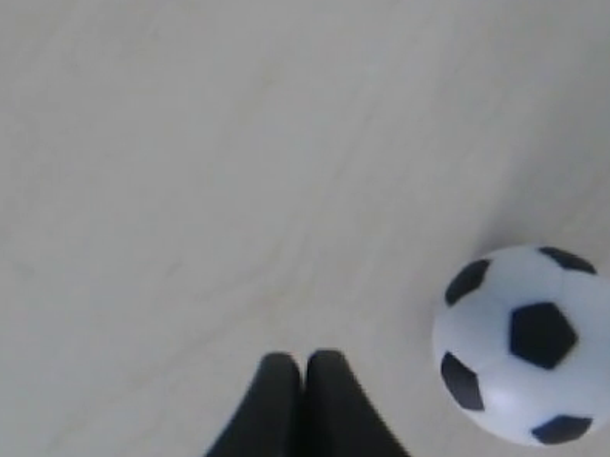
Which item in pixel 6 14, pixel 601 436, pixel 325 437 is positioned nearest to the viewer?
pixel 325 437

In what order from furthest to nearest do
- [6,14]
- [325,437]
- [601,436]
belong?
[601,436]
[6,14]
[325,437]

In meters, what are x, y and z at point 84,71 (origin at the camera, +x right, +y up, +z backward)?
(-0.041, 0.029, -0.141)

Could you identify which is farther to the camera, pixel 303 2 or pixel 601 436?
pixel 601 436

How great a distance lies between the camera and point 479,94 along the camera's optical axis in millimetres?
148

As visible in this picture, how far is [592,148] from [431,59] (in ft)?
0.123

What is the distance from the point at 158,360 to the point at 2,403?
0.031 m

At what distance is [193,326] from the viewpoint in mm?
153

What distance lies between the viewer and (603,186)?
154mm

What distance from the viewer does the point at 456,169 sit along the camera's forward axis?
0.494ft

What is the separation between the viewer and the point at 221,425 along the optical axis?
157 mm

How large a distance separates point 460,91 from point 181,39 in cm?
5.5

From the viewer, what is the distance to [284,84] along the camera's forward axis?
0.474ft

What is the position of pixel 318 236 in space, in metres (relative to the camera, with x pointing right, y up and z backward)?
(0.003, -0.002, -0.151)

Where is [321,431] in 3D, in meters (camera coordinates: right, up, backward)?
(0.002, -0.024, -0.092)

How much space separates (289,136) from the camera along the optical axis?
0.147 meters

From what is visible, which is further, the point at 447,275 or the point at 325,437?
the point at 447,275

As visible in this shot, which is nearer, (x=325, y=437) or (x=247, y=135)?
(x=325, y=437)

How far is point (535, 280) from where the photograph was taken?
0.424 ft

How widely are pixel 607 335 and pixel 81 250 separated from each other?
3.79 inches

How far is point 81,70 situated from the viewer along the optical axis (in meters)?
0.141

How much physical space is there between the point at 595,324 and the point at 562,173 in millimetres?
39
